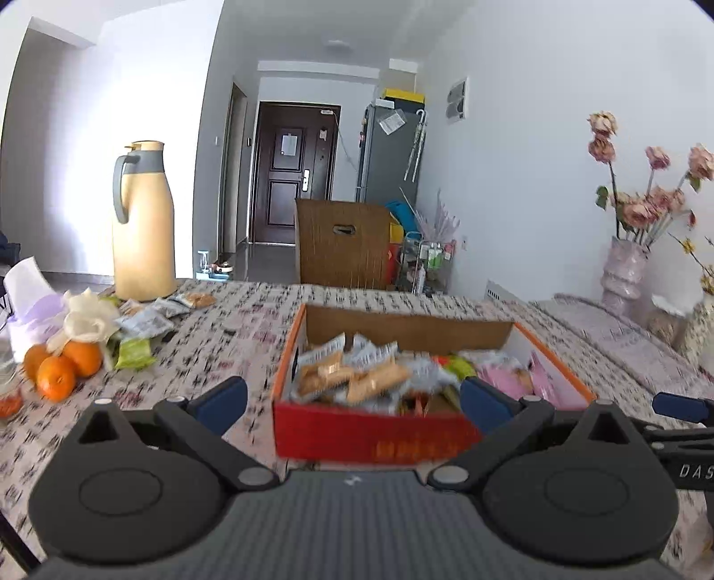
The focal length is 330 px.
distance from camera to the grey handle seen at column 118, row 191: 0.45 m
the spot at pixel column 525, row 202 or the spot at pixel column 176, row 40 nearer camera: the spot at pixel column 525, row 202
viewer distance to the spot at pixel column 210, row 248: 3.10 m
